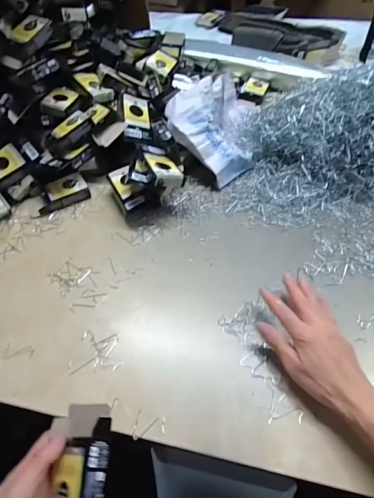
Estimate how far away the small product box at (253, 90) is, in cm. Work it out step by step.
Endpoints: (241, 86), (266, 94)
True size ≈ 5.8 cm
Apparent size = √((266 - 241)² + (94 - 86)²) = 26 px
Focal length ≈ 360 px
Distance from the camera = focal length · true size / apparent size = 360 · 5.8 / 26 = 80.3 cm
